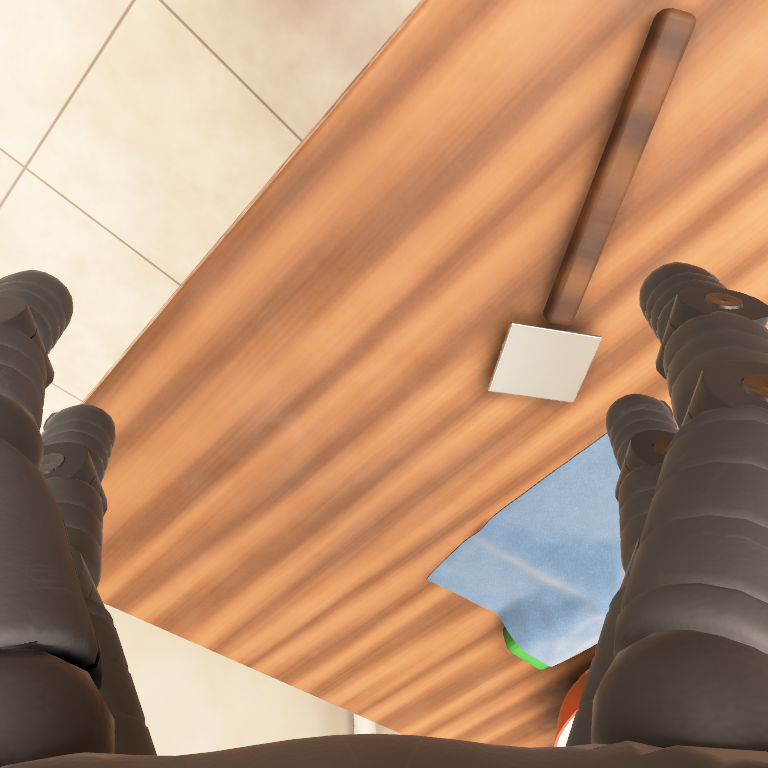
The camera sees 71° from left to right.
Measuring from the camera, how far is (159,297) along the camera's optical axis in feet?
3.82

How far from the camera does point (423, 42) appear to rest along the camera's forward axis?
0.931 ft

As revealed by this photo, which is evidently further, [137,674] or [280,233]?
[137,674]

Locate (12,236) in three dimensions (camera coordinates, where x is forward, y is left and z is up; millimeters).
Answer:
(1074, 746, 296)

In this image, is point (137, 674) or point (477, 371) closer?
point (477, 371)

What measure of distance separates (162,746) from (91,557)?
60.16 inches

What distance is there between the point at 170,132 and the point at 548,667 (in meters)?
1.06

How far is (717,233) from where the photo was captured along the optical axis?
0.35 meters

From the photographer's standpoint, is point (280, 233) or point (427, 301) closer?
point (280, 233)

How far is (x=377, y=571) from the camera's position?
493 millimetres

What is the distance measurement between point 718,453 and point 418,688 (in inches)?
24.76

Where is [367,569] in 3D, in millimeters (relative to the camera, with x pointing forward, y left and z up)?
(491, 15, -170)

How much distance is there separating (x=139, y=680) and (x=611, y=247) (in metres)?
1.51

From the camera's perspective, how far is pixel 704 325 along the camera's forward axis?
0.313ft

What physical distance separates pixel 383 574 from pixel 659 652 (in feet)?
1.57

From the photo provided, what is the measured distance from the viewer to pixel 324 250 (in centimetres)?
33.6

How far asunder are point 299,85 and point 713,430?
1086mm

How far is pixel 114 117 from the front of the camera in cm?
98.3

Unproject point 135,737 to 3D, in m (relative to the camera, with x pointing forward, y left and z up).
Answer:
(0.075, 0.035, -0.050)

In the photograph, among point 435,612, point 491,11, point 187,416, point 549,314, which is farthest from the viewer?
point 435,612

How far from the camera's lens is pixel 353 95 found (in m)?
0.29

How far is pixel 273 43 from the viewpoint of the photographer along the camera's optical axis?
946 millimetres

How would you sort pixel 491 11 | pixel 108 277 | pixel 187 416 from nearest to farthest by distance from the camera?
pixel 491 11 → pixel 187 416 → pixel 108 277
